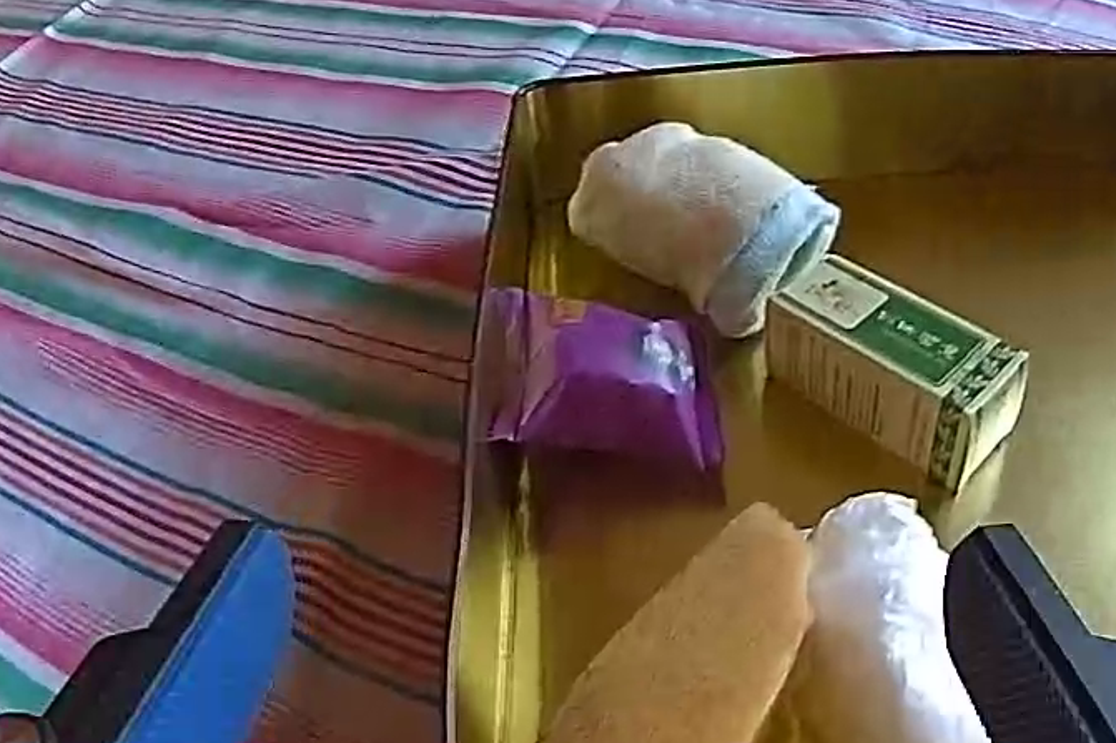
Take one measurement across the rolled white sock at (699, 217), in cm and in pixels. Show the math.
Real size ~ 5.1 cm
Edge pixels: (654, 283), (747, 147)
Apparent size = sqrt((747 - 654)**2 + (283 - 147)**2) = 165 px
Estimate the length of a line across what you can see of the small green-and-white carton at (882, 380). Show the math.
Real size ~ 4.2 cm
Edge pixels: (846, 426), (941, 306)
Apparent size = sqrt((941 - 846)**2 + (426 - 306)**2) = 153 px
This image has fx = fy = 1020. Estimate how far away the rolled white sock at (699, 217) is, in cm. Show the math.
Distance = focal length * real size / apparent size = 1020 * 5.1 / 165 = 31.5 cm
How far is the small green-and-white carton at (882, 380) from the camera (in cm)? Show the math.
Distance = focal length * real size / apparent size = 1020 * 4.2 / 153 = 28.0 cm
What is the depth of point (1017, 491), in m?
0.261
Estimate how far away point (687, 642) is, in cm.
17.4
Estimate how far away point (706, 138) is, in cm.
32.3
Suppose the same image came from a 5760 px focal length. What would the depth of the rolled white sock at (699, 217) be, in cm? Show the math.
Distance = focal length * real size / apparent size = 5760 * 5.1 / 165 = 178.0 cm
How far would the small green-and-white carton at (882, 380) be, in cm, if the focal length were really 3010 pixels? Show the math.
Distance = focal length * real size / apparent size = 3010 * 4.2 / 153 = 82.6 cm
